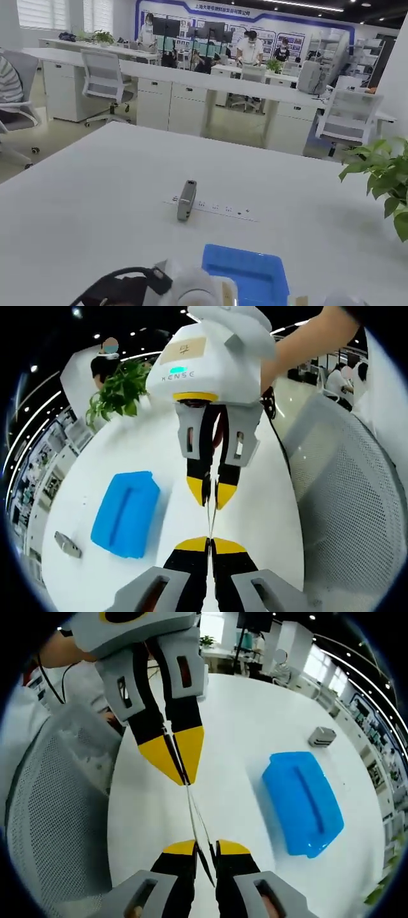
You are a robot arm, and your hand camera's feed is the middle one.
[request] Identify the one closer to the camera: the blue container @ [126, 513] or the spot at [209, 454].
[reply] spot at [209, 454]
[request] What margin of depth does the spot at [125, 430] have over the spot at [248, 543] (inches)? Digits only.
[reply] 15.0
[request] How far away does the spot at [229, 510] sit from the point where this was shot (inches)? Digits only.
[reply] 8.7
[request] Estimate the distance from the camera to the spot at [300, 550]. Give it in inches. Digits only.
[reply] 5.8
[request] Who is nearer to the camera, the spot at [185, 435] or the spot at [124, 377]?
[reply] spot at [185, 435]
